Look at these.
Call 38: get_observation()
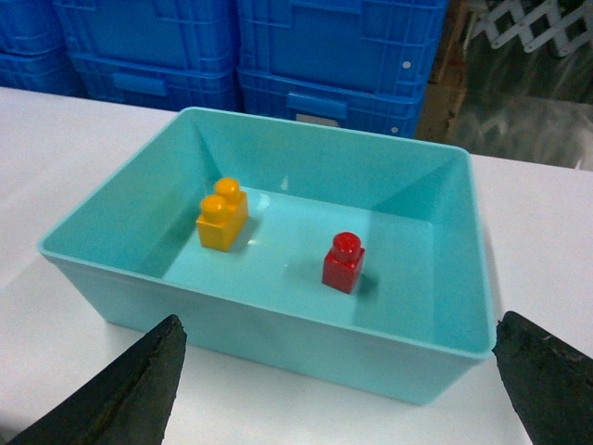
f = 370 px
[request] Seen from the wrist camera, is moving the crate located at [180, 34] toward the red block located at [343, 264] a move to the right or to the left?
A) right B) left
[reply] A) right
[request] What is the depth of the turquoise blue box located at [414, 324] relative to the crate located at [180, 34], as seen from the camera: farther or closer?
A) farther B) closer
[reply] B) closer
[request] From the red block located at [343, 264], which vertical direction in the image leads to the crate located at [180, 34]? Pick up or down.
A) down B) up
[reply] B) up
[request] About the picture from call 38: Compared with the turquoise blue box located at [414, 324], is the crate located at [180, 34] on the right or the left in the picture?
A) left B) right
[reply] A) left
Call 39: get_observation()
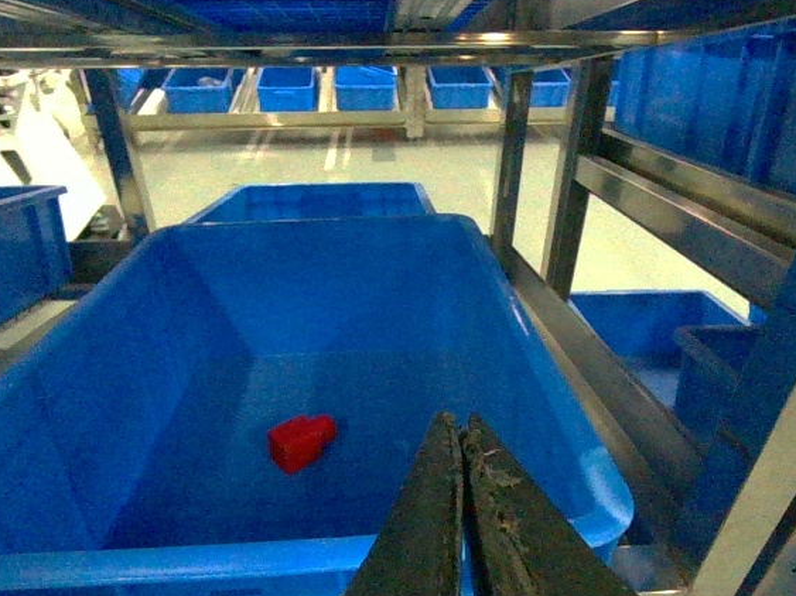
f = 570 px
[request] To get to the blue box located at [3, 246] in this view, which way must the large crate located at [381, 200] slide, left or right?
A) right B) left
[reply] B) left
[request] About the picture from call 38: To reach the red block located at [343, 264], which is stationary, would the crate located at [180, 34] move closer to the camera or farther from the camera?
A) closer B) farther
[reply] A) closer
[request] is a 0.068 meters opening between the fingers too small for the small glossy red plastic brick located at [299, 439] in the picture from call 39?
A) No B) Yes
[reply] A) No
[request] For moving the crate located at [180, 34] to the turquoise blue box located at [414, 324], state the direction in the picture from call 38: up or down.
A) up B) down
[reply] B) down
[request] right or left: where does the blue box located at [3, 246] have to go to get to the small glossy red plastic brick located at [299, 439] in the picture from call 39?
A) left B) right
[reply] B) right
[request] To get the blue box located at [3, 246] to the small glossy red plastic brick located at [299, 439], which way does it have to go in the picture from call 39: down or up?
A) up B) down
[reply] B) down
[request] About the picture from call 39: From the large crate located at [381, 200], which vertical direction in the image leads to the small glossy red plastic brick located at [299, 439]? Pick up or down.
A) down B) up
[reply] A) down
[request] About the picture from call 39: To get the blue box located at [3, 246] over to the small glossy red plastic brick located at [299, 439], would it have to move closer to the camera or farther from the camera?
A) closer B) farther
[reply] A) closer
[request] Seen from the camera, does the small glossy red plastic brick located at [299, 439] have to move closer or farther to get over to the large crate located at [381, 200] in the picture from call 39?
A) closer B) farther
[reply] B) farther
